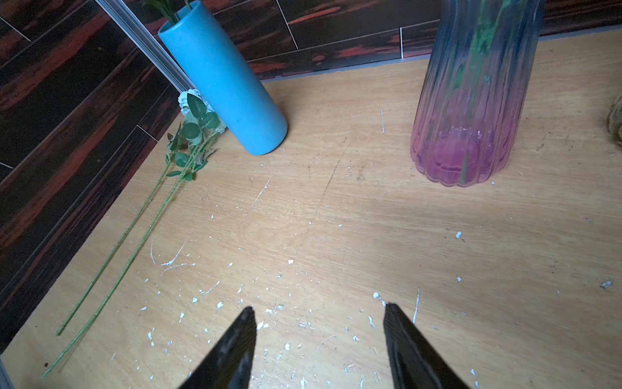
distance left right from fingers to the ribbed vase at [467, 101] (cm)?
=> 13.5 cm right
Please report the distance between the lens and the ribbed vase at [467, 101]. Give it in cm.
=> 19.6 cm
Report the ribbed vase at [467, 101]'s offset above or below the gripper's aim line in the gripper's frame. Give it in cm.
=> 6.9 cm up
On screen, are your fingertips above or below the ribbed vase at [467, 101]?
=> below
